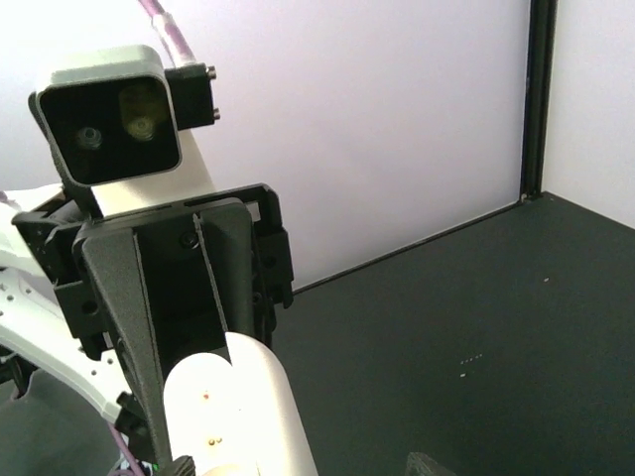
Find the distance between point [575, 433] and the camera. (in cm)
It's 46.3 cm away.
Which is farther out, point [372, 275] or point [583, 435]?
Point [372, 275] is further.
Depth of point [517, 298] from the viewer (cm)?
That's 64.1 cm.
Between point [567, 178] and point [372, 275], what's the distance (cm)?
Straight line: 42.8 cm.
